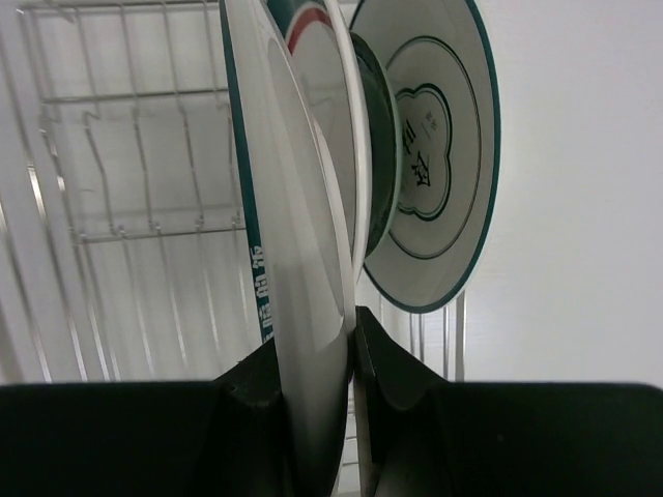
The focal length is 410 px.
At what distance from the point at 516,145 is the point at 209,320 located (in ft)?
1.065

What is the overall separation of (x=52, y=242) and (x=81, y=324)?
78 mm

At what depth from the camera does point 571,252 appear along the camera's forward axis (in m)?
0.400

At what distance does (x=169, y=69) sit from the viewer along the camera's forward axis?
1.062 feet

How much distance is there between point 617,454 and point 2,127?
427mm

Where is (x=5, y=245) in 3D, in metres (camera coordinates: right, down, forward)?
(-0.285, -0.007, 0.344)

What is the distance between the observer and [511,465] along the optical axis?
3.0 cm

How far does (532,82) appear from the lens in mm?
355

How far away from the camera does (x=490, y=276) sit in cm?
39.8

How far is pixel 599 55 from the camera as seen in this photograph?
0.355 meters

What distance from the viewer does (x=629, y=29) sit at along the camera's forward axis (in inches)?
13.85

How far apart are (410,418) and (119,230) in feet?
1.198

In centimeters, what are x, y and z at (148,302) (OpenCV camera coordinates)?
(-17.4, 4.5, 37.0)

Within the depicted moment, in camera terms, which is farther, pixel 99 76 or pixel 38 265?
pixel 38 265

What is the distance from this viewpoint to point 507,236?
15.32 inches

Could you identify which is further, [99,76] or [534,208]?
[534,208]

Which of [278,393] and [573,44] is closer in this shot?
[278,393]
